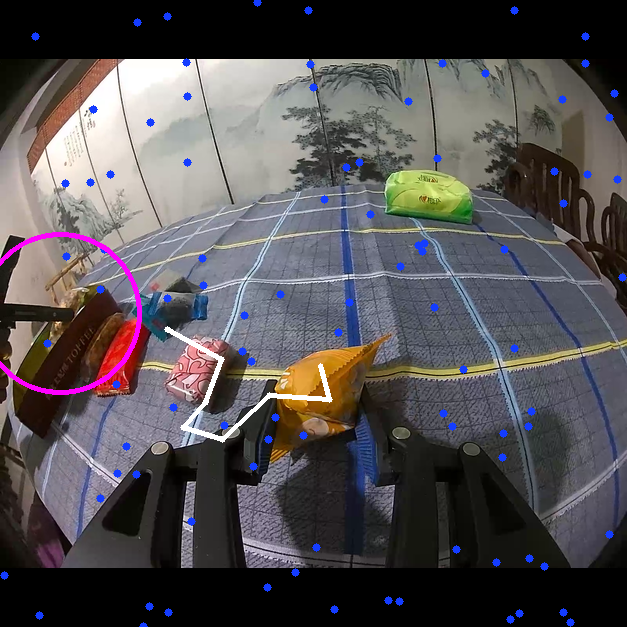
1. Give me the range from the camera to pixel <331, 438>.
120 millimetres.
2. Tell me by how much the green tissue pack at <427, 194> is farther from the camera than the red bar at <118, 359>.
104 millimetres.
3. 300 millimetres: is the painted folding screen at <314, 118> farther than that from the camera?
Yes.
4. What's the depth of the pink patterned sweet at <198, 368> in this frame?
140 millimetres.
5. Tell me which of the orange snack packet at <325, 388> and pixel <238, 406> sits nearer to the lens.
The orange snack packet at <325, 388>.
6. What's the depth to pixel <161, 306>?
197 millimetres.
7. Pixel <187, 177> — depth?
920 millimetres.
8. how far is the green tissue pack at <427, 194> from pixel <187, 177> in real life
1165 millimetres.
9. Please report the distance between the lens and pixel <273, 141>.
801 millimetres.
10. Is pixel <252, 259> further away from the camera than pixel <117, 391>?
Yes.
